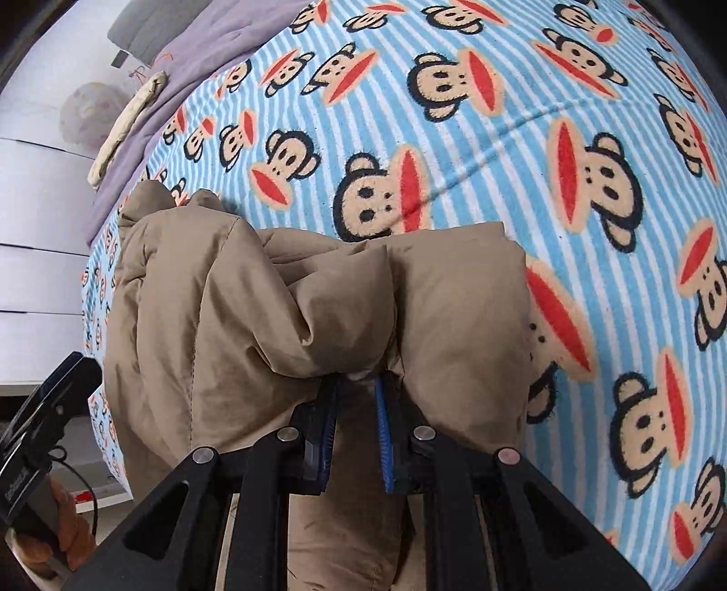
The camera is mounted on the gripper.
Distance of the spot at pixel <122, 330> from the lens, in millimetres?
about 137 millimetres
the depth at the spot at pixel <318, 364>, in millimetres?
about 99 millimetres
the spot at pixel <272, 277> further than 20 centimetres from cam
nope
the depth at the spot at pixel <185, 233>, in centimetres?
about 12.9 centimetres
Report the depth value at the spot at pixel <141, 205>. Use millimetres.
about 166 millimetres
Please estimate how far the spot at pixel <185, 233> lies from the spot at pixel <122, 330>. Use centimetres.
about 8.2 centimetres
